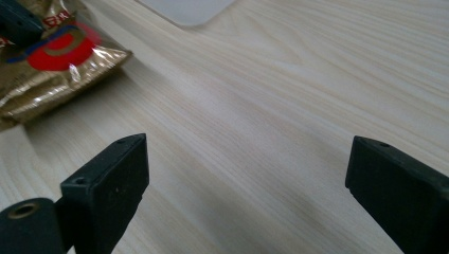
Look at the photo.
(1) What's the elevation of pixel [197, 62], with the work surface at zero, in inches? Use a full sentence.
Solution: Relative to the work surface, the height of pixel [197, 62] is 0.0 inches.
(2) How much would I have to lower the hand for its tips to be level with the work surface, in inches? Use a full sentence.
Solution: The fingertips are 1.1 inches off the work surface.
